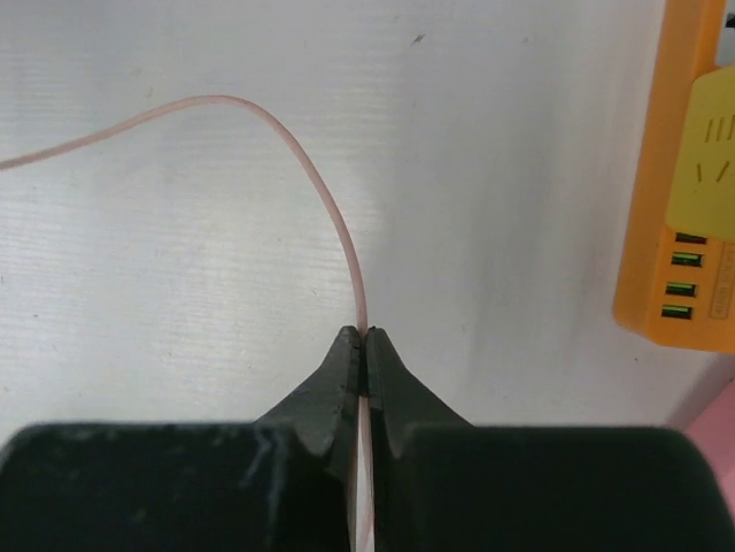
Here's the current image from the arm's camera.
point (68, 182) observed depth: 0.247 metres.
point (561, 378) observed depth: 0.239 metres.
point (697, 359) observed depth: 0.232 metres.
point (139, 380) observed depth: 0.259 metres.
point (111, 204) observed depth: 0.246 metres.
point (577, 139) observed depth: 0.223 metres.
